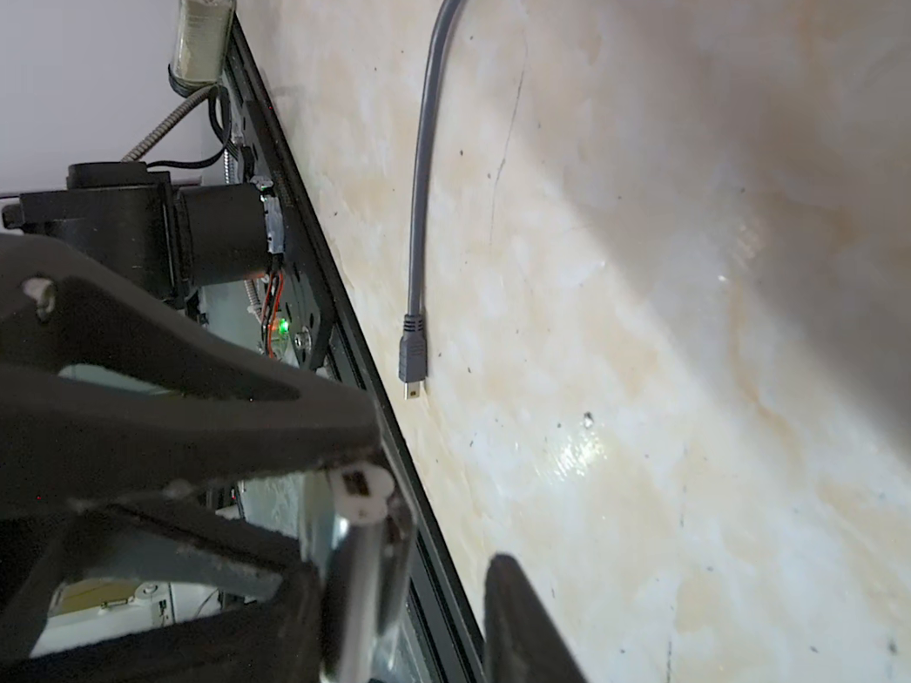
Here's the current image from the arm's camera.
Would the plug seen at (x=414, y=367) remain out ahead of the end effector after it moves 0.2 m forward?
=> No
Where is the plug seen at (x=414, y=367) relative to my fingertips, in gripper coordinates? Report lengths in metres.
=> Right by 0.003 m; down by 0.057 m; forward by 0.137 m
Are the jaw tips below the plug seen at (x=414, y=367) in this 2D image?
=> Yes
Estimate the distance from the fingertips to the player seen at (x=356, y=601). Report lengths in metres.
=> Approx. 0.010 m
